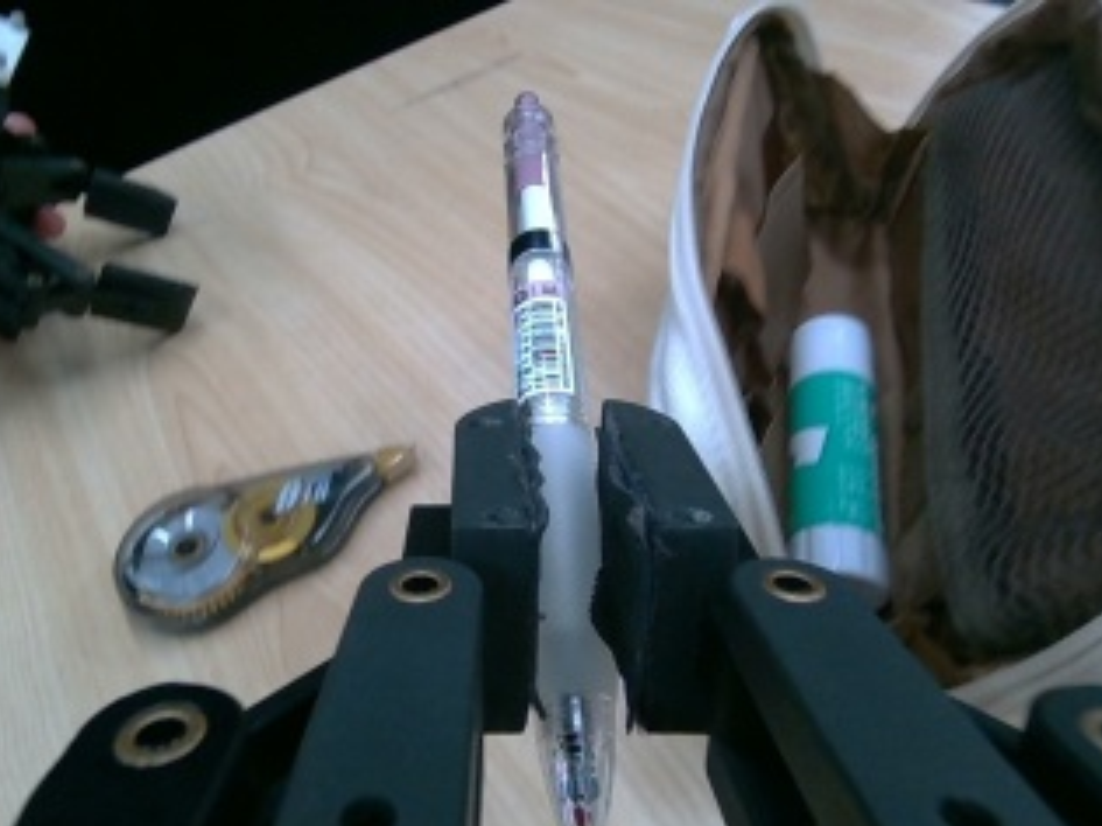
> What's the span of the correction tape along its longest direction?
10.3 centimeters
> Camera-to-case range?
19.0 centimeters
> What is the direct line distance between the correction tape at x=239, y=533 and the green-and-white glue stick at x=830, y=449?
18.0 centimeters
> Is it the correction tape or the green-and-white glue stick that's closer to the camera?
the green-and-white glue stick
